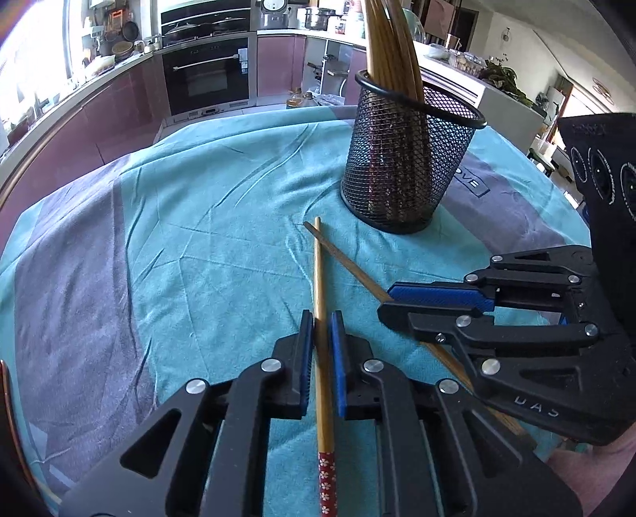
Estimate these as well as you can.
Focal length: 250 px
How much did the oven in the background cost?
Can't tell from the photo
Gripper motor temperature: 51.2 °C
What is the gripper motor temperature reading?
The gripper motor temperature reads 51.2 °C.
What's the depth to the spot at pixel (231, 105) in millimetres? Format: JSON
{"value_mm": 1816}
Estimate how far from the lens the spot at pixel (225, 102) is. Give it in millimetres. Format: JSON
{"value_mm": 1774}
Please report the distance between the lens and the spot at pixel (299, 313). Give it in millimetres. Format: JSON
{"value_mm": 126}
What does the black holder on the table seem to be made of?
Metal mesh
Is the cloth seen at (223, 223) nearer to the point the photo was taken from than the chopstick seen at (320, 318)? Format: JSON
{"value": false}
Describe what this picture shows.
Black gripper jaws reach over a table covered in a blue and grey cloth, with thin wooden sticks lying on it, more in a black mesh holder, and a kitchen behind.
